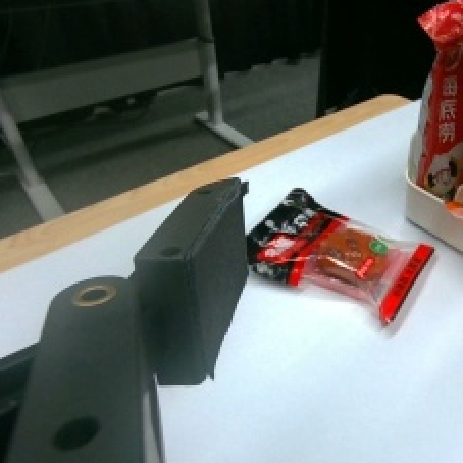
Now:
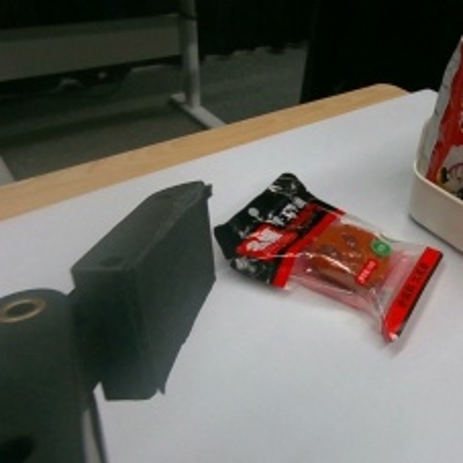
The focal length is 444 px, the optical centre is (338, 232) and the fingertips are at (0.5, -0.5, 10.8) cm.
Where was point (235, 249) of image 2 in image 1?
[256, 256]
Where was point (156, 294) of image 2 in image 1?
[207, 284]
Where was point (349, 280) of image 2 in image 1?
[351, 276]
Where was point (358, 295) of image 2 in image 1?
[359, 288]
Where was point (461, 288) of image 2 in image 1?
[451, 277]
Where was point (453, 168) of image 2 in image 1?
[439, 173]
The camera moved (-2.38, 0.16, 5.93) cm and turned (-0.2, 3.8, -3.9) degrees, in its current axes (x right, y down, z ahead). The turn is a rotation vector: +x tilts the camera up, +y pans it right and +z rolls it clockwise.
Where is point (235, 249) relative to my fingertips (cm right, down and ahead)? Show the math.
In image 1: (256, 256)
Lens distortion: small, but there's too little parallax to triangulate reliably
Depth by eye ≈ 31.8 cm
Right of the camera = (x - centre x) × depth / focal length = (235 - 338) × 31.8 / 444 = -7.4 cm
Down from the camera = (y - centre y) × depth / focal length = (249 - 232) × 31.8 / 444 = 1.2 cm
Offset = (right, down, depth) - fingertips = (-7.4, 1.2, 31.8) - (0.5, -0.5, 10.8) = (-7.9, 1.7, 21.0) cm
If I closed now, would that point be between the fingertips? no
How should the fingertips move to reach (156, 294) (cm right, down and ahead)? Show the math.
In image 1: (207, 284)
Lens distortion: small
Corrected for the turn = (207, 284) rotated by (0.2, -3.8, 3.9) degrees = (171, 273)
Shift in y = 273 - 294 = -21 px
Pixels from centre = 273 - 232 = 41 px
Depth = (focal length × move down - pixels from centre × move ahead) / shift = (444 × 0.16 - 41 × 5.93) / (-21) = (71.04 - 243.13) / (-21) = -172.09 / (-21) = 8.2 cm
Right of the camera = (x - centre x) × depth / focal length = (156 - 338) × 8.2 / 444 = -3.4 cm
Down from the camera = (y - centre y) × depth / focal length = (294 - 232) × 8.2 / 444 = 1.1 cm
Offset = (right, down, depth) - fingertips = (-3.4, 1.1, 8.2) - (0.5, -0.5, 10.8) = (-3.9, 1.6, -2.6) cm
If I closed now, would that point be between the fingertips? maybe
